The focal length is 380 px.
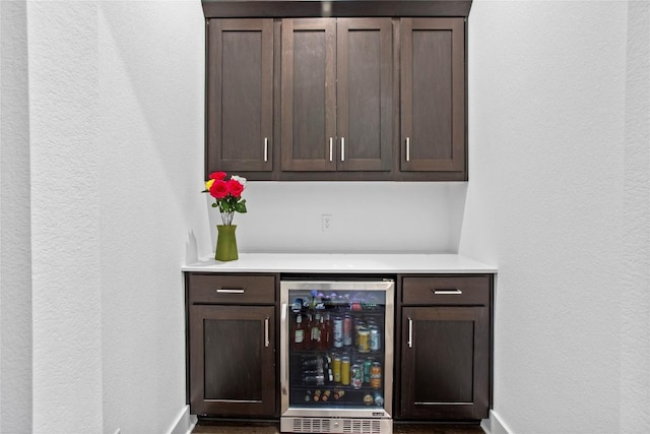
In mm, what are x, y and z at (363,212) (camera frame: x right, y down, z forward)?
(269, -29, 2680)

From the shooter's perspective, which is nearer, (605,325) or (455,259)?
(605,325)

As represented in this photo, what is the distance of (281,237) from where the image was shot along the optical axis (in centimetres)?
268

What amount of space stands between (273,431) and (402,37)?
2420mm

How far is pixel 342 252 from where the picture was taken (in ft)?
8.78

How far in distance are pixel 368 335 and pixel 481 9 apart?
1.92 meters

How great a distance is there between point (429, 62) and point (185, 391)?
238 centimetres

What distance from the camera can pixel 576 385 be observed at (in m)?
1.27

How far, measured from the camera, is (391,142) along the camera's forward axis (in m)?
2.37

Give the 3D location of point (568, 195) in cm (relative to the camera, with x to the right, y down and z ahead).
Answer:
(84, -7, 131)

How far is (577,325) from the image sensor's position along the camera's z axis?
49.7 inches

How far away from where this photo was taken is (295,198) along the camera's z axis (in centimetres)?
267

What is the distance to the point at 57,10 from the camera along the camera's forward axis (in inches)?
30.4

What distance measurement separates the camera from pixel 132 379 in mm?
1424

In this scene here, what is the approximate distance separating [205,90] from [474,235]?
1.87 m

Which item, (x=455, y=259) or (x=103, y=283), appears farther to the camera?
(x=455, y=259)

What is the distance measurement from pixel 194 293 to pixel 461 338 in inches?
57.3

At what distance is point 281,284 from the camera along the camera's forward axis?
203 centimetres

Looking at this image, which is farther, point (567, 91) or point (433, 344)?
point (433, 344)

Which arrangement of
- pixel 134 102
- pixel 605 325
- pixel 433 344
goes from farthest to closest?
pixel 433 344, pixel 134 102, pixel 605 325

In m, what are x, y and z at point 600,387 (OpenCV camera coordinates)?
(0.84, 0.52, 1.15)

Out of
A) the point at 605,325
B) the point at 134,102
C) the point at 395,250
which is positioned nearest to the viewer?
the point at 605,325

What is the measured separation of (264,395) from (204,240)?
3.27 ft
